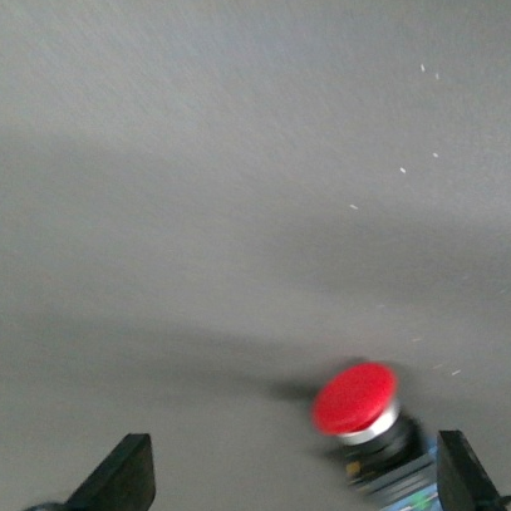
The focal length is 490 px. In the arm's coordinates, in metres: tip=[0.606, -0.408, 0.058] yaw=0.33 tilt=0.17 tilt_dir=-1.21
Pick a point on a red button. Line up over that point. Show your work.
Red button: at (350, 403)
Going straight down, the gripper lands at: (305, 374)
Gap right in the image ≈ 0.020 m
Gap up in the image ≈ -0.001 m
Image right, in the arm's axes = (cos(yaw), sin(yaw)) = (cos(0.33), sin(0.33)) = (0.946, 0.324)
Image up, in the arm's axes = (-sin(yaw), cos(yaw)) = (-0.324, 0.946)
Move = gap right * image right + gap up * image up = 0.020 * (0.946, 0.324) + (-0.001) * (-0.324, 0.946) = (0.019, 0.006) m
New position = tip + move = (0.606, -0.408) + (0.019, 0.006) = (0.625, -0.402) m
Distance to move = sqrt(0.019^2 + 0.006^2) = 0.01992 m
Lined up already (within 0.02 m)? 0.01992 < 0.02, so yes
